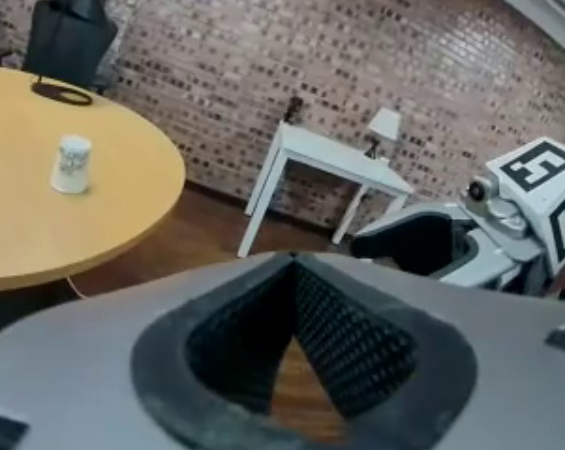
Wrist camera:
What's the range from the camera to the point at (113, 90) (m)? No need to be exact. Return JSON.
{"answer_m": 1.70}
Which sits further from the lens, the point at (154, 177) or the point at (310, 385)? Return JSON.
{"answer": "point at (310, 385)"}
Along the viewing direction, how far away is the point at (152, 194) (m)? No need to be exact. Return JSON.
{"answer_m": 0.58}
I'd like to know the distance between the point at (96, 164) and the point at (310, 385). Answer in m. No need to be exact. Return JSON.
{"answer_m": 1.20}
Compute the depth of the point at (134, 87) in camera coordinates. Answer in m. No need to be exact. Return JSON.
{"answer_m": 1.69}
The point at (96, 164) is how far from the camera (m)? No need to be exact. Return JSON.
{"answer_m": 0.58}
What is the distance between the camera and the point at (94, 235) (m)? No need to be exact. Return JSON.
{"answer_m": 0.42}
